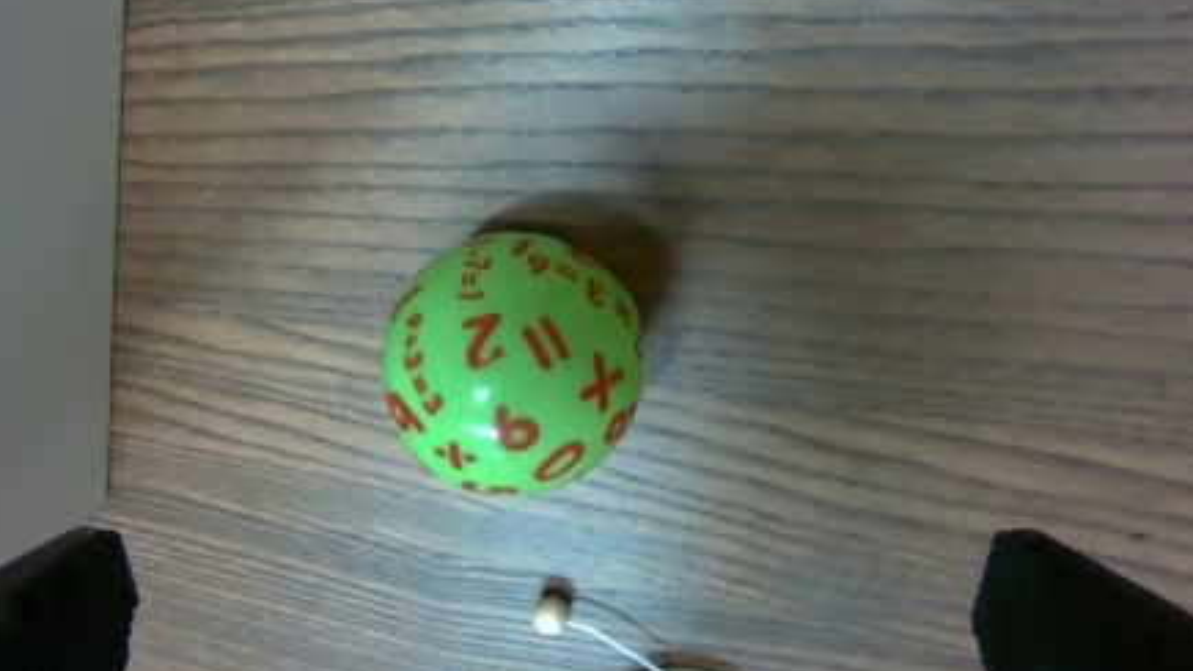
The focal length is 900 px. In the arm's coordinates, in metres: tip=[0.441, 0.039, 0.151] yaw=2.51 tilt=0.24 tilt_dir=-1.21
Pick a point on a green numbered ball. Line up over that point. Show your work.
Green numbered ball: pixel (515, 317)
Where the gripper would land: (660, 217)
Error right in the image ≈ -0.027 m
Error up in the image ≈ -0.010 m
Image right, in the arm's axes = (cos(yaw), sin(yaw)) = (cos(2.51), sin(2.51)) = (-0.807, 0.590)
Image up, in the arm's axes = (-sin(yaw), cos(yaw)) = (-0.590, -0.807)
Move = error right × image right + error up × image up = -0.027 × (-0.807, 0.590) + (-0.010) × (-0.590, -0.807) = (0.028, -0.008) m
Goal = tip + move = (0.441, 0.039) + (0.028, -0.008) = (0.469, 0.031) m
Length of the move = √(0.028² + (-0.008)²) = 0.029 m
Lined up before moving (within 0.02 m)? 0.029 ≥ 0.02, so no
